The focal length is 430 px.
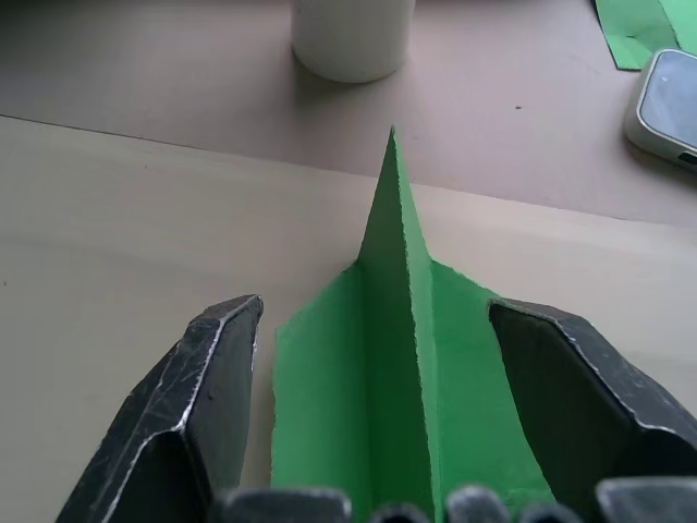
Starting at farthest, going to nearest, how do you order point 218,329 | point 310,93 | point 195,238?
1. point 310,93
2. point 195,238
3. point 218,329

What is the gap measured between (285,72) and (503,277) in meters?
0.144

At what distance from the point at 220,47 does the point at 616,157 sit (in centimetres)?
20.7

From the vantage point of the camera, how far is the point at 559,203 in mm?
194

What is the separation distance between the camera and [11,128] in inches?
7.16

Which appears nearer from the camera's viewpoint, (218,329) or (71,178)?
(218,329)

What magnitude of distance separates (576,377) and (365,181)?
13.5 centimetres

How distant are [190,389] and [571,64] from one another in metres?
0.265

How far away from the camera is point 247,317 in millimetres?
89

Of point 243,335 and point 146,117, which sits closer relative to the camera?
point 243,335

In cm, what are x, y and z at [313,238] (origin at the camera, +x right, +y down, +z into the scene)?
(-1.4, -0.8, 17.1)

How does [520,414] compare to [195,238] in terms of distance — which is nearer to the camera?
[520,414]

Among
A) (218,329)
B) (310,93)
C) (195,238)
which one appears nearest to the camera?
(218,329)

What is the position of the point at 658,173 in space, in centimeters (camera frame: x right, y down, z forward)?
(15.2, -4.1, 20.7)

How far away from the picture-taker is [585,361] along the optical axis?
0.066 metres

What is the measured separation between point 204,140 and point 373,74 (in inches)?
3.50

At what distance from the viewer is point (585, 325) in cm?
7.3

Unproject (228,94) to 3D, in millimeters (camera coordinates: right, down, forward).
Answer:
(-58, -78, 203)

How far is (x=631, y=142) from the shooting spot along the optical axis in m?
0.213

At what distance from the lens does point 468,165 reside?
0.653ft

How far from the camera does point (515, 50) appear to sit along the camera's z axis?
24.0 centimetres

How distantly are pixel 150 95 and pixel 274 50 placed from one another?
0.218 feet

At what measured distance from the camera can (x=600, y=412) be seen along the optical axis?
0.204 ft
